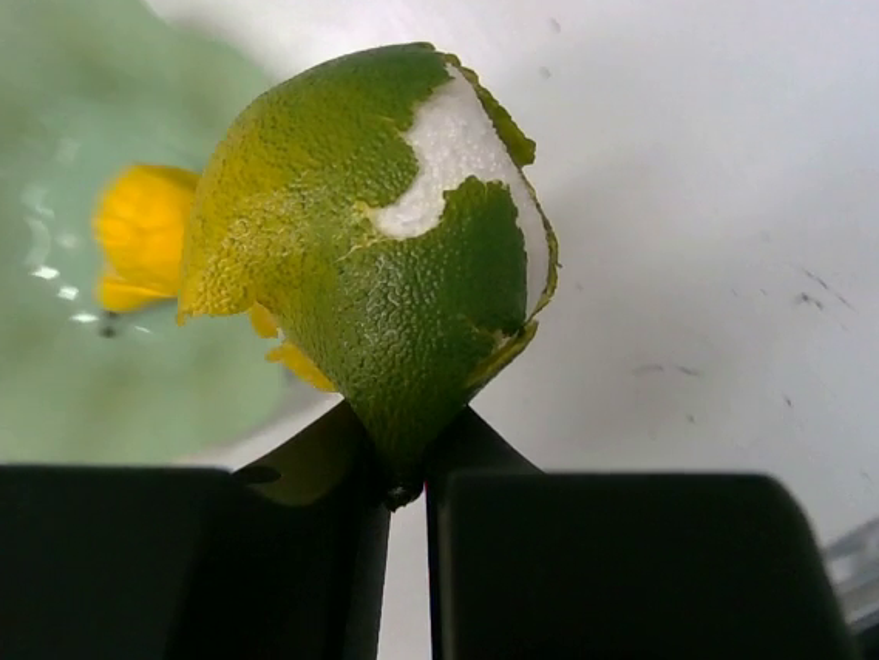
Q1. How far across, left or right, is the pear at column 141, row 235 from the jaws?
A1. 5.0 inches left

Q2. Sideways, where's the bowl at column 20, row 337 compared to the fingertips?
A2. 8.4 inches left

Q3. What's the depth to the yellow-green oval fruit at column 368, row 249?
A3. about 3.4 inches

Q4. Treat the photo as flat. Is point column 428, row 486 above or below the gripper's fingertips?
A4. below

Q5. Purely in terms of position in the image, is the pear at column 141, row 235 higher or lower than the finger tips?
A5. higher

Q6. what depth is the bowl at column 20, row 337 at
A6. about 12.3 inches

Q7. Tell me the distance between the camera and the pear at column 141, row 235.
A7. about 10.5 inches

